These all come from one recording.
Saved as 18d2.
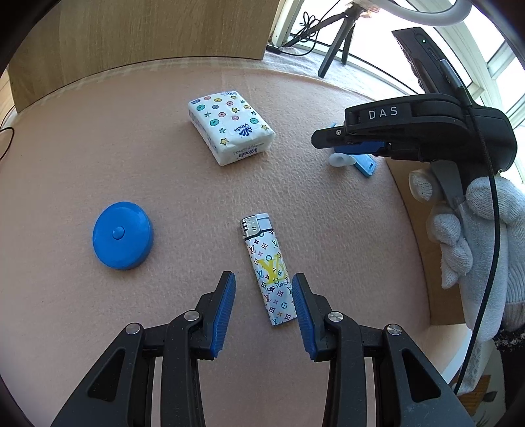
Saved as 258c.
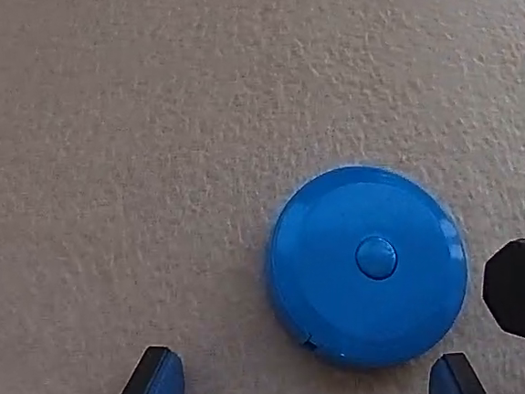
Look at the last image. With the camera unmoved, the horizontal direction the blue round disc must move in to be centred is left.
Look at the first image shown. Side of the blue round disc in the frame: left.
